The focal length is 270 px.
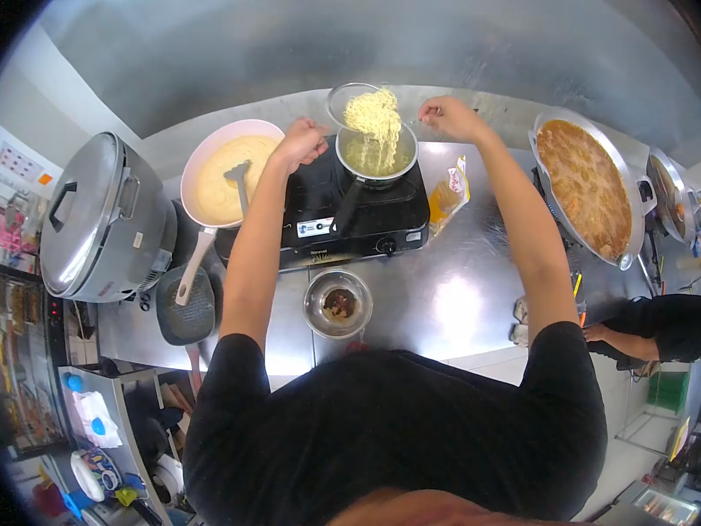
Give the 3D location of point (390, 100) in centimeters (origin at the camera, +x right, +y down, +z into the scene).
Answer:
(8.2, -35.5, 50.7)

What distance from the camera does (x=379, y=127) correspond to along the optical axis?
488 millimetres

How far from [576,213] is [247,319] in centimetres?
78.2

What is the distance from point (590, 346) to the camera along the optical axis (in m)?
0.809

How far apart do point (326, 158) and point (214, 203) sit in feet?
1.073

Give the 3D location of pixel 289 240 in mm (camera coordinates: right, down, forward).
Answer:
(-157, -57, 686)

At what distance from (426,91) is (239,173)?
2.456 feet

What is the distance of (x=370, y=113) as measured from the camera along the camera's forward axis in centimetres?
49.9

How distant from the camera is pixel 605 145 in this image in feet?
1.792

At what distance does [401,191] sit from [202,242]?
19.62 inches

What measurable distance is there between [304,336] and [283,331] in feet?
0.197

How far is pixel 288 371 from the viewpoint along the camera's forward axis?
2.302 feet

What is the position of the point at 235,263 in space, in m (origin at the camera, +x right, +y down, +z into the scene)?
(-0.176, 0.000, 0.386)

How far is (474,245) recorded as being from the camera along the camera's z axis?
80.4 centimetres

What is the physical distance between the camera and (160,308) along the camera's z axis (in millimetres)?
744

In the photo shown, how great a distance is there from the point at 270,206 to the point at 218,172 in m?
0.363

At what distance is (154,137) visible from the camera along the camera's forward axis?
0.910 m

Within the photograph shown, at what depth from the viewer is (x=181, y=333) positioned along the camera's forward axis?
2.392 ft
